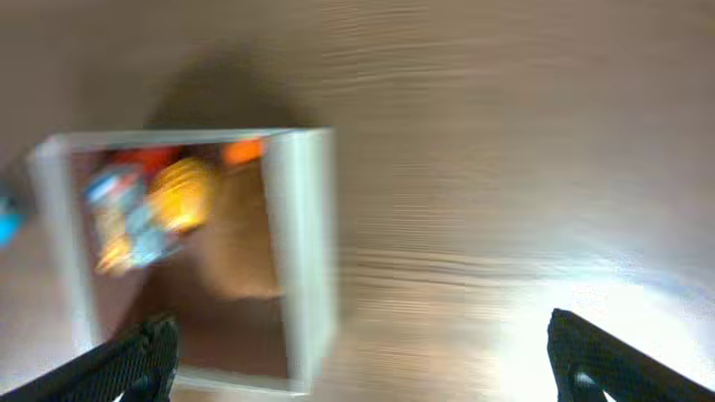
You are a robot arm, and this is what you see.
Question: How distant is the surface at (343, 41) from the surface at (340, 137) (centimeters)?
Answer: Somewhere around 7.8 cm.

Question: How distant is the surface at (351, 372) from the surface at (74, 221) (centimeters)?
Answer: Somewhere around 27.9 cm.

Question: How distant is the surface at (354, 131) from the surface at (515, 366) (centimeters)?
Answer: Somewhere around 25.3 cm.

Question: In this picture, how far from the camera is the surface at (354, 131) (centimeters)?
Answer: Looks like 30.8 cm.

Question: What's the range from the camera to the surface at (340, 137) (centimeters)?
Answer: Approximately 31.2 cm.

